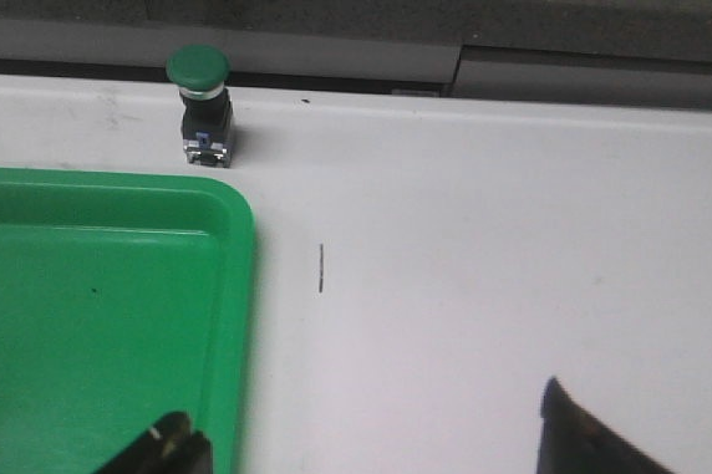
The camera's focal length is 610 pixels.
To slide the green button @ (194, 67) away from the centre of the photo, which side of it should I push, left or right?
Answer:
Right
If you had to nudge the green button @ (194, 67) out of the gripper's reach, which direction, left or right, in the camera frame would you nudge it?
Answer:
Left
